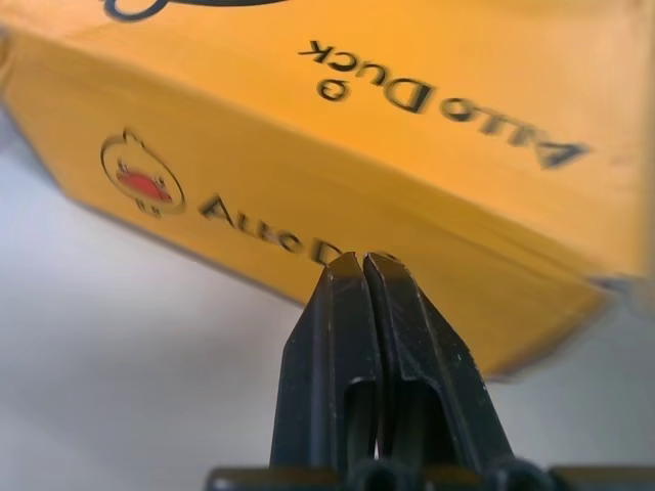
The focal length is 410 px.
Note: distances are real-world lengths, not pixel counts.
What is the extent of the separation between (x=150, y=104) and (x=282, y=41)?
0.127 ft

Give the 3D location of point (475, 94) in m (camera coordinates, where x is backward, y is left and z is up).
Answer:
(-0.107, -0.039, 0.040)

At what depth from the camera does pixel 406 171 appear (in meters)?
0.091

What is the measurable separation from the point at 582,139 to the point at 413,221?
4.9 centimetres

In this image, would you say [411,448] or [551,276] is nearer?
[411,448]

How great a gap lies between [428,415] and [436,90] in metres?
0.082

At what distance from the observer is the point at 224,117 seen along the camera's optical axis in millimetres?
97

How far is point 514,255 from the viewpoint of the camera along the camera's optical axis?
0.096 meters

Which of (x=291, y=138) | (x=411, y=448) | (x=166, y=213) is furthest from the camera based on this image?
(x=166, y=213)

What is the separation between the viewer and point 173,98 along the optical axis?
0.325ft

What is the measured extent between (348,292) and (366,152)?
0.114ft

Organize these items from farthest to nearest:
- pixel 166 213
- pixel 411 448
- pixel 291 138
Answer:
1. pixel 166 213
2. pixel 291 138
3. pixel 411 448

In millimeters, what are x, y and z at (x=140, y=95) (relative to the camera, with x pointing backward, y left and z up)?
(-103, 47, 39)

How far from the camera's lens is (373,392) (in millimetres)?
61

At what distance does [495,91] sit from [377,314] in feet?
0.244

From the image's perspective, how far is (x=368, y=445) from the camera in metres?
0.064

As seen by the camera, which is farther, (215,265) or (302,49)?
(215,265)

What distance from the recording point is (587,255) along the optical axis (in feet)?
0.289

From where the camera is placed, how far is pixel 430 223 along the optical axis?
0.321 ft

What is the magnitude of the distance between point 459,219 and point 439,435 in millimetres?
52

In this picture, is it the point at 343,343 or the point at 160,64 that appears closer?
the point at 343,343

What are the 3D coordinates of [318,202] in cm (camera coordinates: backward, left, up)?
(-10.6, 0.2, 1.2)

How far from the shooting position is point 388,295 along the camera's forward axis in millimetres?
73
